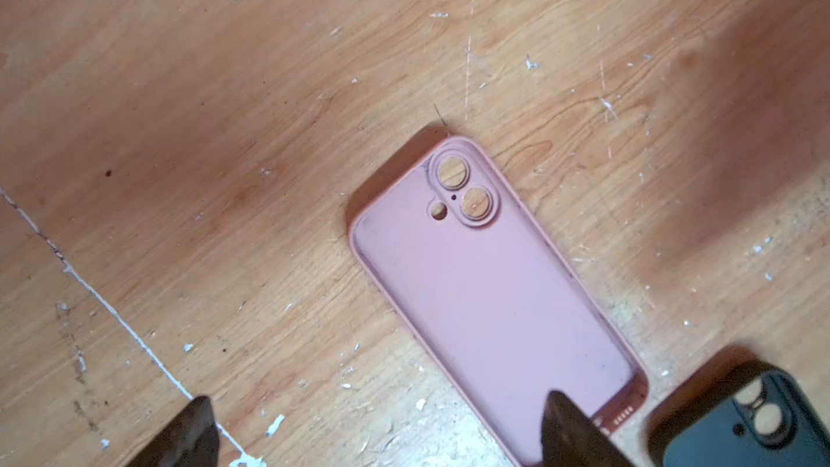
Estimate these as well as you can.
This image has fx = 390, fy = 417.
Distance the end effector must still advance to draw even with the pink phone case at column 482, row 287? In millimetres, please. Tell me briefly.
86 millimetres.
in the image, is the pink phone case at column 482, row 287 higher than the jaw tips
Yes.
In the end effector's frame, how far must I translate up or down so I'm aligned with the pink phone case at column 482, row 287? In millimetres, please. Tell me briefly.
The gripper should go 35 millimetres down.
